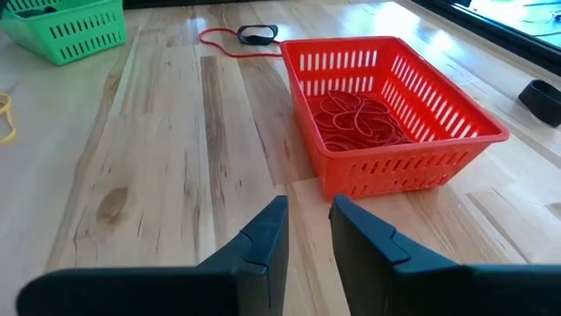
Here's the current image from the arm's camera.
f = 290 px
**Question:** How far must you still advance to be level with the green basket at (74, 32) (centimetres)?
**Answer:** 25.7

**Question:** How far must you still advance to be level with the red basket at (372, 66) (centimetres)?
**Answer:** 19.2

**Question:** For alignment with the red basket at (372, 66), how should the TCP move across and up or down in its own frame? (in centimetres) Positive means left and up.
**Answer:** [-7.2, 4.3]

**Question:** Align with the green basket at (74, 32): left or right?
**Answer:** left

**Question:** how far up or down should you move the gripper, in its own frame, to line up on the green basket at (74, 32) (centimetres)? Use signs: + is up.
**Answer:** 7.8

